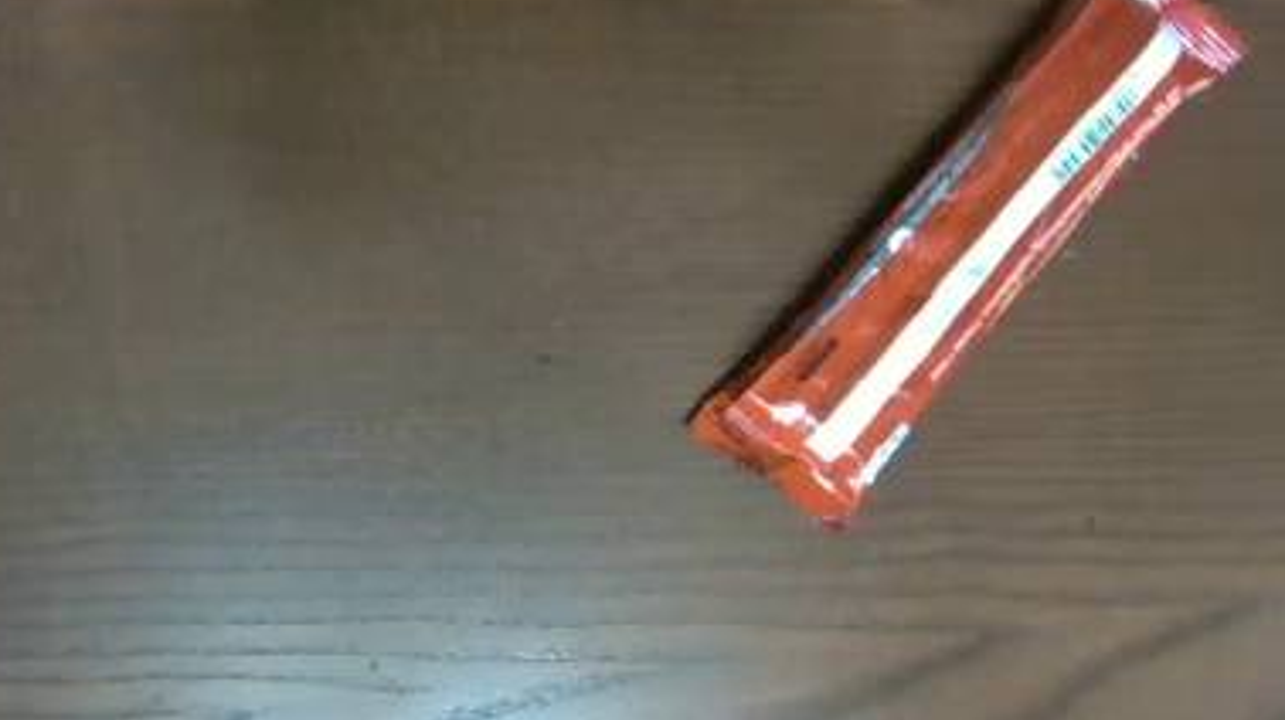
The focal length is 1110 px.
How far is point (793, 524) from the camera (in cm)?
31.6
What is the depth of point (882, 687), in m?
0.328
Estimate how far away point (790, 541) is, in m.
0.316
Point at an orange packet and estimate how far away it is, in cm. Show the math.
Location: (814, 419)
Endpoints: (916, 190), (1027, 284)
Size in pixels = sqrt((1027 - 916)^2 + (284 - 190)^2) = 145 px
Actual size: about 4.1 cm
Depth = focal length * actual size / size in pixels = 1110 * 4.1 / 145 = 31.4 cm
